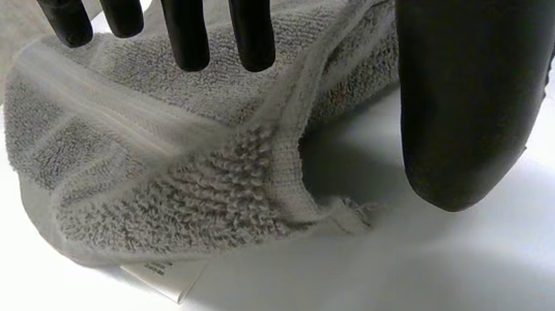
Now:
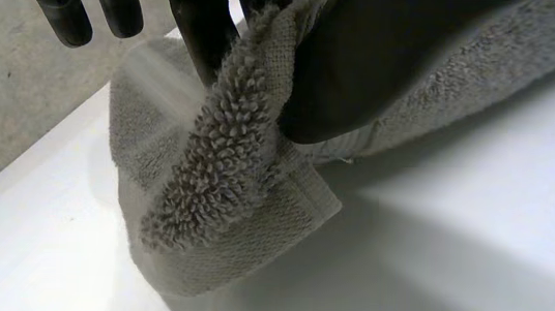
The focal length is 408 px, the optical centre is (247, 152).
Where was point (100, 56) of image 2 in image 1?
[3, 62]
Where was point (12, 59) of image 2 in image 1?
out of view
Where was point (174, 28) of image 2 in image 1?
hidden
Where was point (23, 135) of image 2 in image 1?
out of view
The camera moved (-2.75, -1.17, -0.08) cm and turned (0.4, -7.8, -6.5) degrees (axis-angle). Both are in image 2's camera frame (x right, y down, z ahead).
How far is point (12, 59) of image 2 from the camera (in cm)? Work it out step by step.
In image 1: out of view, so can't triangulate
Depth ≈ 60.2 cm
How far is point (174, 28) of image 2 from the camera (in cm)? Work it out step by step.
In image 1: hidden, so can't triangulate
Depth ≈ 70.9 cm
